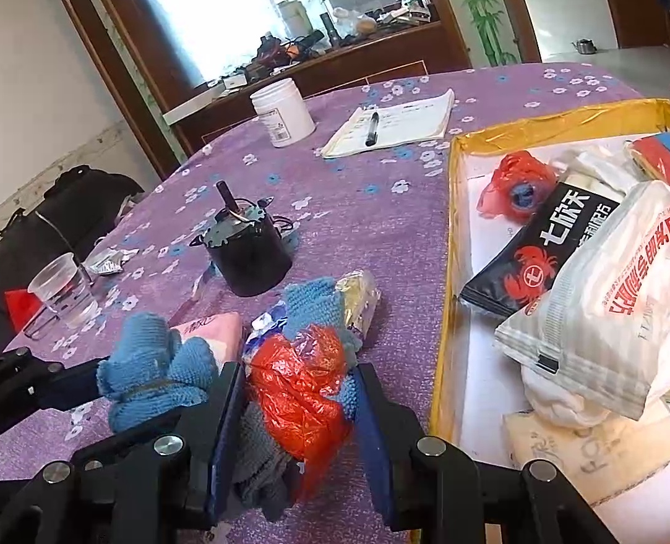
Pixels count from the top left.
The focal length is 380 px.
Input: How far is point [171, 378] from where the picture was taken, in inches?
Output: Approximately 5.6 inches
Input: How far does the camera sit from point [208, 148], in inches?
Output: Approximately 30.2 inches
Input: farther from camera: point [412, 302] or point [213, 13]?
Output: Point [213, 13]
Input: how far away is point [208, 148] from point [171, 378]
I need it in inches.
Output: Approximately 28.7 inches
